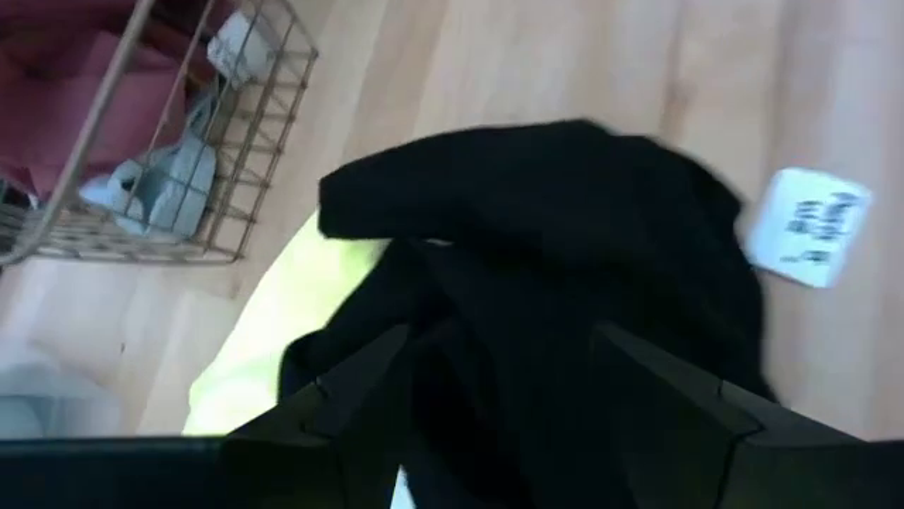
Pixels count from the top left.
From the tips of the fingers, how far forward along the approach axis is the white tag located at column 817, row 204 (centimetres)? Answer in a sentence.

The axial distance from the jaws to the white tag located at column 817, row 204 is 10.2 cm.

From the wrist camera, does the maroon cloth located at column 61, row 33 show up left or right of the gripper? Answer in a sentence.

The side of the gripper that the maroon cloth located at column 61, row 33 is on is the left.

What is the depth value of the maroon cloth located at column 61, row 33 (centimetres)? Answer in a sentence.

Seen from the camera, the maroon cloth located at column 61, row 33 lies at a depth of 26.1 cm.

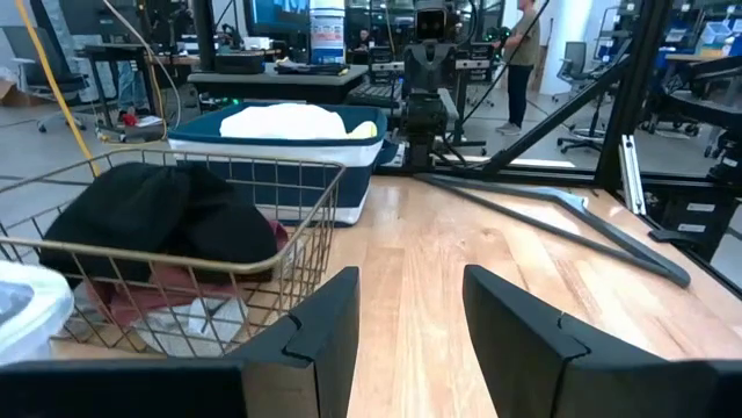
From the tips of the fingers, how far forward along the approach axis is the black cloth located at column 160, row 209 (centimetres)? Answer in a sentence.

The axial distance from the jaws to the black cloth located at column 160, row 209 is 18.2 cm.

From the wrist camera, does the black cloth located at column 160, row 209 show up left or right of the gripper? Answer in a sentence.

The side of the gripper that the black cloth located at column 160, row 209 is on is the left.

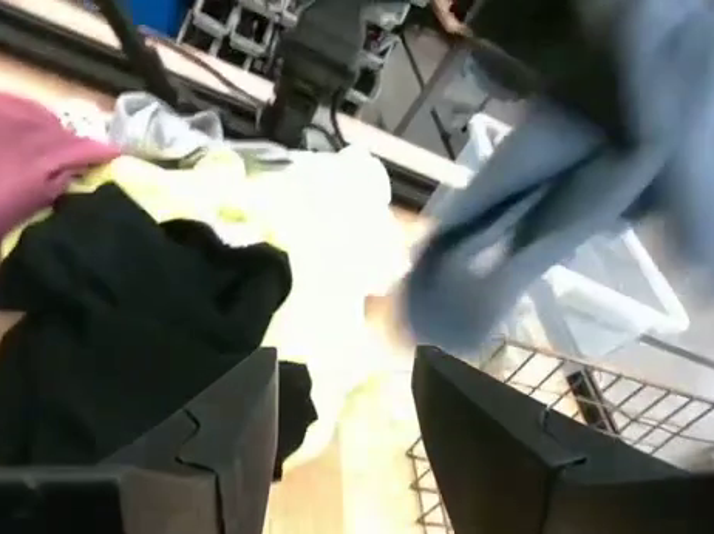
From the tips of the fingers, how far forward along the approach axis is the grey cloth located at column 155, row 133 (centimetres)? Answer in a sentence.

The axial distance from the jaws to the grey cloth located at column 155, row 133 is 33.6 cm.

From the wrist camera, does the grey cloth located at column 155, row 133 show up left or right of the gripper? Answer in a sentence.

The side of the gripper that the grey cloth located at column 155, row 133 is on is the left.

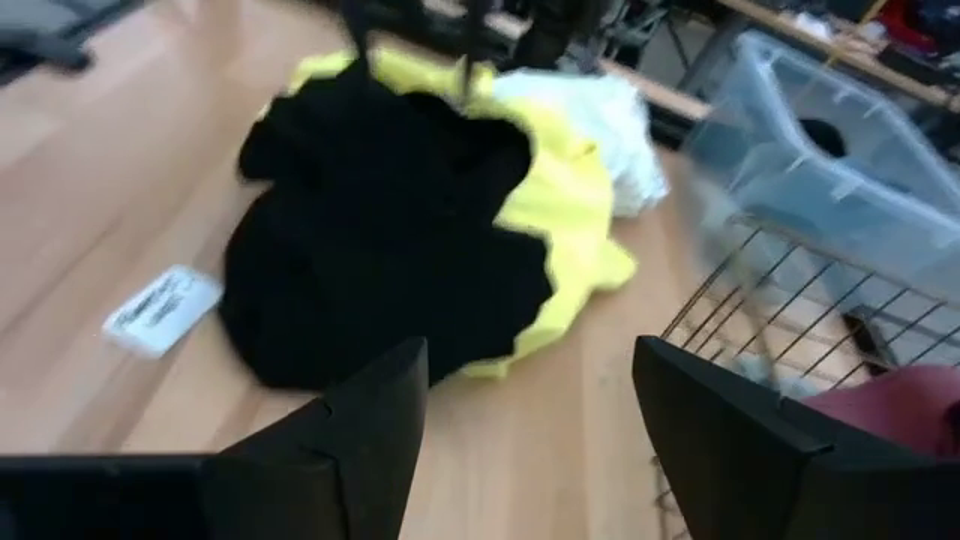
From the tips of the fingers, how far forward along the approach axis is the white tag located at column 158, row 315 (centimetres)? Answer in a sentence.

The axial distance from the jaws to the white tag located at column 158, row 315 is 13.6 cm.

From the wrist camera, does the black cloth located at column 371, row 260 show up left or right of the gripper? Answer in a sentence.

The side of the gripper that the black cloth located at column 371, row 260 is on is the left.

